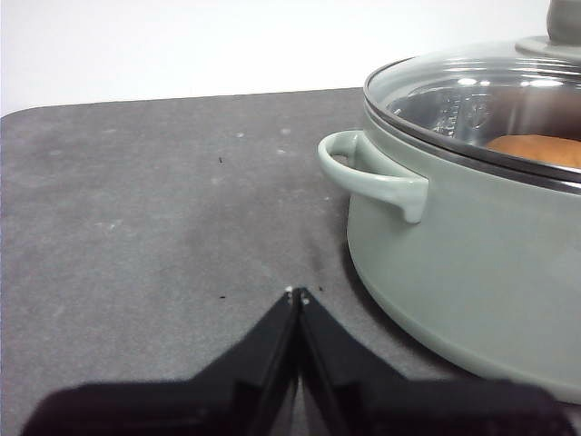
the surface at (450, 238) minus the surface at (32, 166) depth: -30 cm
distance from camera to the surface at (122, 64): 68 cm
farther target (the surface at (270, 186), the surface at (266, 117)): the surface at (266, 117)
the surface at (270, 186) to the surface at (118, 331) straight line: 22 cm
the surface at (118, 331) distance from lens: 28 cm
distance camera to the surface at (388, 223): 23 cm
